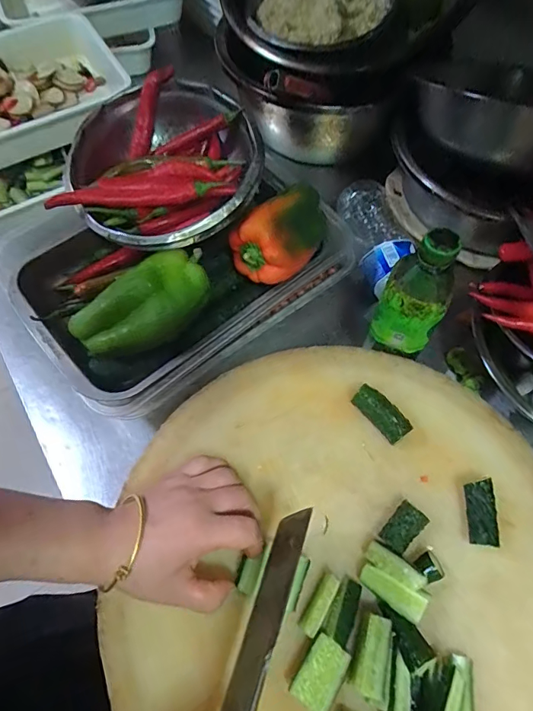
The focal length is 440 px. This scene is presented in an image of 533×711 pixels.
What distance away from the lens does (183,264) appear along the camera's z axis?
43.5cm

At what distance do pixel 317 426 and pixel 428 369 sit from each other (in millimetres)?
133

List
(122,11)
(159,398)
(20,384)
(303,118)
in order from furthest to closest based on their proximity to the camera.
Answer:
(122,11)
(303,118)
(20,384)
(159,398)

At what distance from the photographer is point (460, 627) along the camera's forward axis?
0.361 metres

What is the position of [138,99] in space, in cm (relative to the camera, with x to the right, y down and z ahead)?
(-14.0, -28.1, 47.7)

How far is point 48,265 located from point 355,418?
0.381 meters

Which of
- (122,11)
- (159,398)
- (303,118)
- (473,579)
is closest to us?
(473,579)

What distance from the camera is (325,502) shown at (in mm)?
408

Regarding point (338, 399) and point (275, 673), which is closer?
point (275, 673)

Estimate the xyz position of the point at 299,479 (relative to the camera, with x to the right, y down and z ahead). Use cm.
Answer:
(3.1, 11.8, 41.4)

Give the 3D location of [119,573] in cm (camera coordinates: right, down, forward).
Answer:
(-10.8, 16.0, 32.0)

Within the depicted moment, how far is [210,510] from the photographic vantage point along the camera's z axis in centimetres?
34.6

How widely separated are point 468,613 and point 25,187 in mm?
727

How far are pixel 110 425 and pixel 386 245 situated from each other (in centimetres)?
39.3

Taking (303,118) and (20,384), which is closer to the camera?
(20,384)

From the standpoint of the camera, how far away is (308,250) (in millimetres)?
481

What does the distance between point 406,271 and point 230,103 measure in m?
0.267

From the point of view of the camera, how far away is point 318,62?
55.8 centimetres

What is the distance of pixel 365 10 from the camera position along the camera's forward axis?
22.68 inches

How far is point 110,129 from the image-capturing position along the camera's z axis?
1.647ft

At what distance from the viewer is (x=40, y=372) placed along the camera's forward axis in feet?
1.735

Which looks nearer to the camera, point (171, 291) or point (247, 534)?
point (247, 534)

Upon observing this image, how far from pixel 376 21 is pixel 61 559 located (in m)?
0.715
